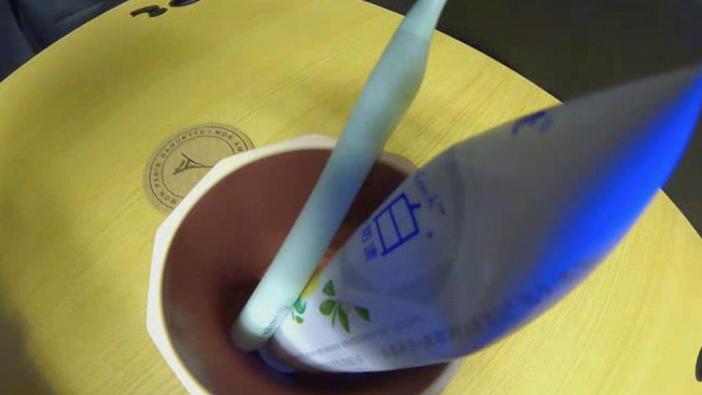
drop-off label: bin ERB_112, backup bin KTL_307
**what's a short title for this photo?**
pale green handle and white tube in a cup

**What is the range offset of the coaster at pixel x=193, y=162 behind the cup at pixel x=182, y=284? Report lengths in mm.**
174

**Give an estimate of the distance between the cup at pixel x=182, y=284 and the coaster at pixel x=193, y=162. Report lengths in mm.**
200

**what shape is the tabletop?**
the tabletop looks round.

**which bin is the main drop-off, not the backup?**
the main drop-off is bin ERB_112.

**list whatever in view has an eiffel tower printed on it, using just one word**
coaster

